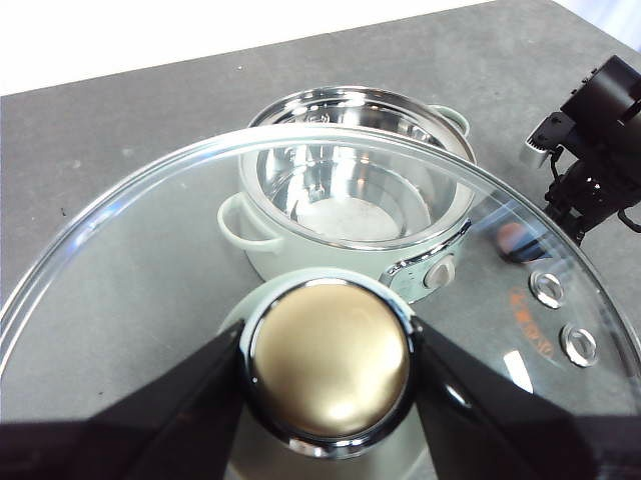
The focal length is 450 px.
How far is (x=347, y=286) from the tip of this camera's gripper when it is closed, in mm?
25

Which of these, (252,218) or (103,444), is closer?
(103,444)

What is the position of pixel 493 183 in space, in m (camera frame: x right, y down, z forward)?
(0.073, -0.025, 0.203)

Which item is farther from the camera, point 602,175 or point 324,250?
point 602,175

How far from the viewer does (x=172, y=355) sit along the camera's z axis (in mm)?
452

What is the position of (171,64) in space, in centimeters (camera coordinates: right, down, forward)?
(-26.3, -29.8, 77.1)

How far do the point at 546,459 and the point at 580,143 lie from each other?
43.8 centimetres

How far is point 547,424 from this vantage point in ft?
0.204

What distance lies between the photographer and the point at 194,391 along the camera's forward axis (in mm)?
89

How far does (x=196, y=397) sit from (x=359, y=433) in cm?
3.5

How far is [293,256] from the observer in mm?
408

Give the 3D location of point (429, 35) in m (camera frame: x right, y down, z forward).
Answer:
(0.197, -0.400, 0.888)

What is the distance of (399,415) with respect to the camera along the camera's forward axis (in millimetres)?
102

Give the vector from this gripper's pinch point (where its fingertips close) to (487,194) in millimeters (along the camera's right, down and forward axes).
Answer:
(74, -48, 78)

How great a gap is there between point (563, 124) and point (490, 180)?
0.928ft

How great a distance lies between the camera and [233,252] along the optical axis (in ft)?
1.742

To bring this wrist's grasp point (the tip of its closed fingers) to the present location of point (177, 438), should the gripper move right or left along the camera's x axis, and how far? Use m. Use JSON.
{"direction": "left", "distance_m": 0.026}

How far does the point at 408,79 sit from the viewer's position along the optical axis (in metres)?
0.788

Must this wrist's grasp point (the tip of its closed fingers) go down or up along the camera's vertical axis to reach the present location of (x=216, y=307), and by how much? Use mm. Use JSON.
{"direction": "down", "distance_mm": 45}

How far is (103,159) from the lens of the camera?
0.618 metres

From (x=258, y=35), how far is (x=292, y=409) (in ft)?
2.720

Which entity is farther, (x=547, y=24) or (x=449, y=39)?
(x=547, y=24)

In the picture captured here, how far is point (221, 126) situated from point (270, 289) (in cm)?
60.6

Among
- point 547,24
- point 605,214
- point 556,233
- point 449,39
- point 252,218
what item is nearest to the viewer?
point 556,233

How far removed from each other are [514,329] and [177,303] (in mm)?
360

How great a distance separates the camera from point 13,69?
2.185ft

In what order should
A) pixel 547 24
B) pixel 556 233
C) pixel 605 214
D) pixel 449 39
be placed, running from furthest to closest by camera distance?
pixel 547 24
pixel 449 39
pixel 605 214
pixel 556 233
